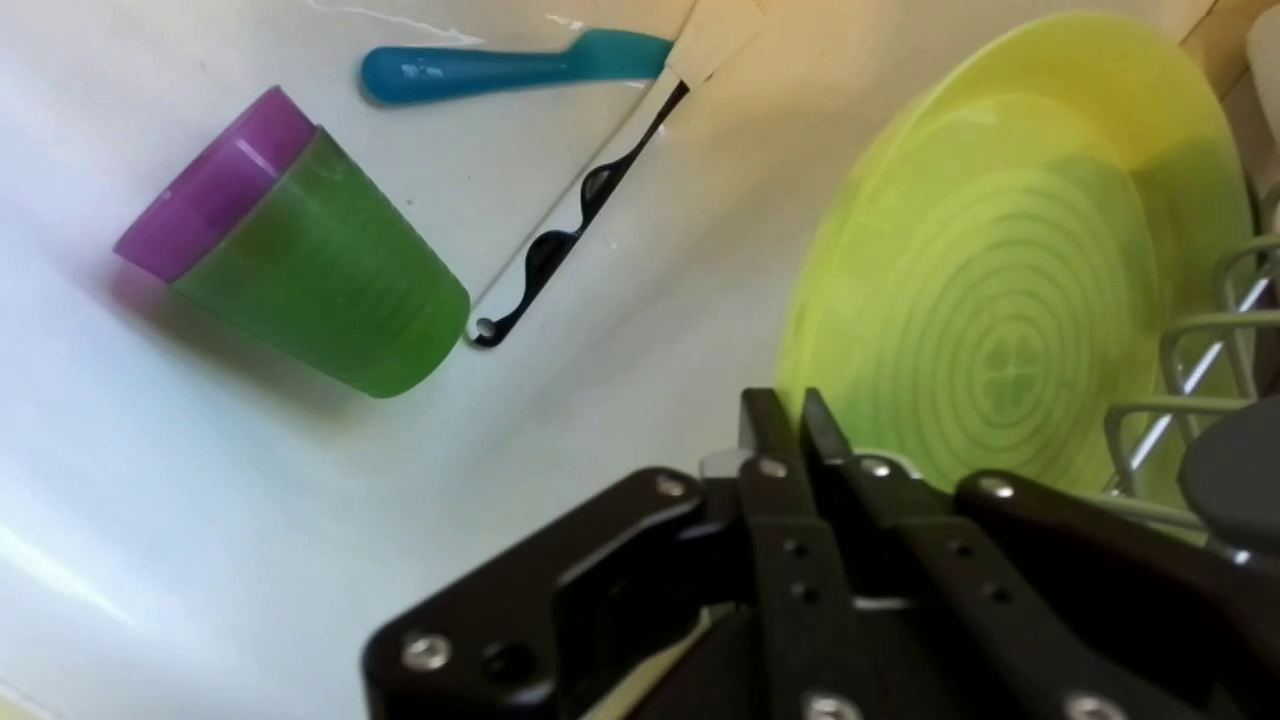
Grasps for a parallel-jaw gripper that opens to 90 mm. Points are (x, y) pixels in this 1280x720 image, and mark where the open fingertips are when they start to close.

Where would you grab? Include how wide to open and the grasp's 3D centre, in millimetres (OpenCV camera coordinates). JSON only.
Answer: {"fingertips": [[225, 348], [383, 168]], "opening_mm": 85, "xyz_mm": [-120, -39, 261]}

